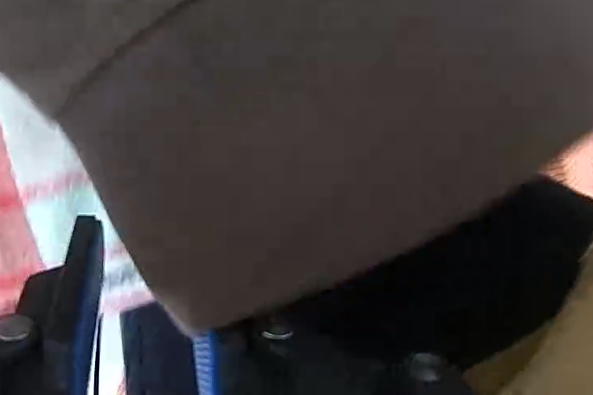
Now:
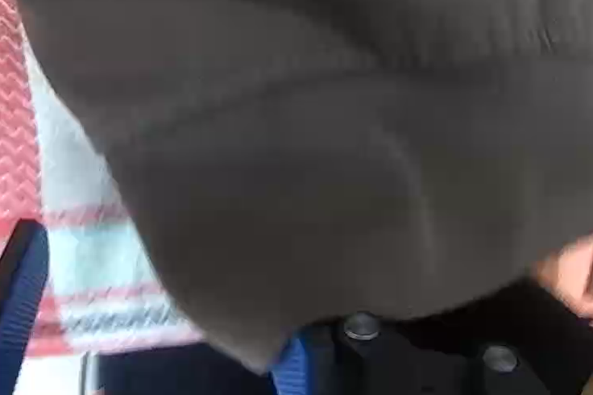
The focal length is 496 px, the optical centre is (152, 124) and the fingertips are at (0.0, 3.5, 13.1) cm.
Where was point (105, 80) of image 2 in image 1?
[39, 40]
